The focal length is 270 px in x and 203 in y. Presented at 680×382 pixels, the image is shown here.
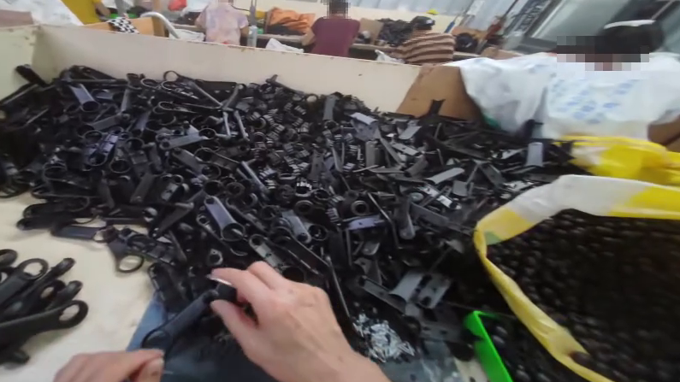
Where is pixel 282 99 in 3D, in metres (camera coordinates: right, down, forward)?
(-0.111, -0.244, 0.504)

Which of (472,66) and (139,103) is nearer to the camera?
(139,103)

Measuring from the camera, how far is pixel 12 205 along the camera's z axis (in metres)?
0.320

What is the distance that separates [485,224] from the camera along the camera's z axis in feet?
1.441

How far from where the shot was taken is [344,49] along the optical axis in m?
1.986

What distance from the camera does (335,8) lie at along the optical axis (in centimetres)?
185.7

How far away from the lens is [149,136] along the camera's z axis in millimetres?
407

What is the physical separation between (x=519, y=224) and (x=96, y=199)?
59.7cm

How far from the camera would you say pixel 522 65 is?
1.909 ft

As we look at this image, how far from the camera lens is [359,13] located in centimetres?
257.3

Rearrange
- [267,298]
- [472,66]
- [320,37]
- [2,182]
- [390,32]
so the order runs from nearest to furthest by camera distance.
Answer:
[267,298], [2,182], [472,66], [320,37], [390,32]

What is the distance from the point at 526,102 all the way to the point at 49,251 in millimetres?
855

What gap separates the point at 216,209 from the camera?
36.8 cm

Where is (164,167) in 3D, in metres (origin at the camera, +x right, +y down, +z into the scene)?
(-0.283, -0.045, 0.385)

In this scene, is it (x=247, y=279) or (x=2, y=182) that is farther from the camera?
(x=2, y=182)

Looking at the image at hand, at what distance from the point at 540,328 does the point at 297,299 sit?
28.3 centimetres

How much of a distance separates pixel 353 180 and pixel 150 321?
368 millimetres

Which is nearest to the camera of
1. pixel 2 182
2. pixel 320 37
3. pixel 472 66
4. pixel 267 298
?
pixel 267 298

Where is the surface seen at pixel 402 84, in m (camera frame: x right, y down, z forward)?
(0.125, -0.289, 0.563)

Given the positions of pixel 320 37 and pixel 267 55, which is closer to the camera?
pixel 267 55

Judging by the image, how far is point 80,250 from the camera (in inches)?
12.76

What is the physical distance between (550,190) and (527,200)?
1.07 inches

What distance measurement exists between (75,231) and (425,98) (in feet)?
2.361
